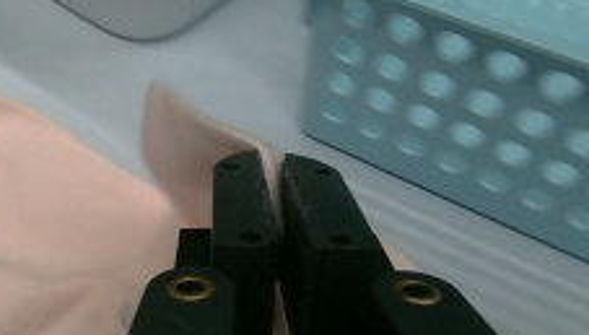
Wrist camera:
From this vantage point, how far off is the surface at x=35, y=289? Tell me briefly. -> Estimated at 18.3 cm.
Please report the distance between the lens and the surface at x=317, y=188. Tell me briefly. -> I'd estimate 9.1 cm.
What's the z-distance of the surface at x=154, y=66 from the camera? Tell me briefly. -> Roughly 24.9 cm from the viewpoint.
Less than 40 cm between the lens and the surface at x=364, y=92? Answer yes or no. -> yes
Which is at a greater distance from the camera, the surface at x=252, y=37 or the surface at x=229, y=273? Tell me briefly. -> That's the surface at x=252, y=37.
Find the real distance, not the image one, between the surface at x=229, y=273 and the surface at x=489, y=63. Tell me briefly. -> 12.1 cm or so.
What distance is the surface at x=489, y=63 from the camera at? Tell me briefly. -> The camera is 16.9 cm from the surface at x=489, y=63.
